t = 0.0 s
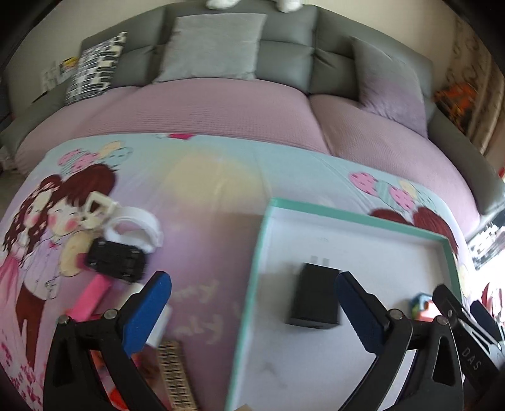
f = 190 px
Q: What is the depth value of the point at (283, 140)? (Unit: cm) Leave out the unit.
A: 36.1
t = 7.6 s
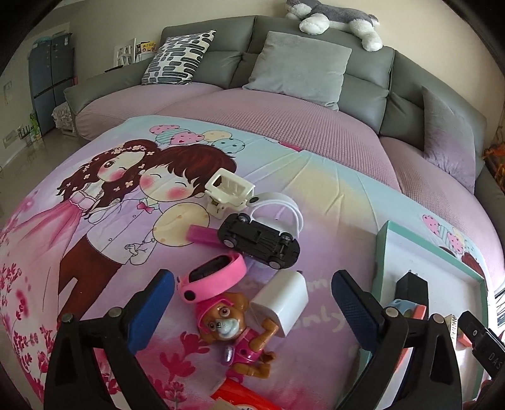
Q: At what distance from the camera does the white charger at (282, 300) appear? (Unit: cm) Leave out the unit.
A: 12.7
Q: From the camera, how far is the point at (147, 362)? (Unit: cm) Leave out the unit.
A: 11.0
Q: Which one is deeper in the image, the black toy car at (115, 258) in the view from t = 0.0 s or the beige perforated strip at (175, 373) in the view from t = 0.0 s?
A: black toy car
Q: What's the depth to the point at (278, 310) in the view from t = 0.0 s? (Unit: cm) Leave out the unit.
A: 15.7
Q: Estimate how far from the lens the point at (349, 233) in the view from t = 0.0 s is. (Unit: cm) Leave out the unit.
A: 20.9
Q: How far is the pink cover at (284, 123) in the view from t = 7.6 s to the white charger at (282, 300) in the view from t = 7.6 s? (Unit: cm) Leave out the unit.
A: 45.1
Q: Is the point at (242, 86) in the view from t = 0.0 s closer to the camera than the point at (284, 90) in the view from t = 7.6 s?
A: yes
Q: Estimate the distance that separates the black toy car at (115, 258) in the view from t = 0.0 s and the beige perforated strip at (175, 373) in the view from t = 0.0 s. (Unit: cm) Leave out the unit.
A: 11.3
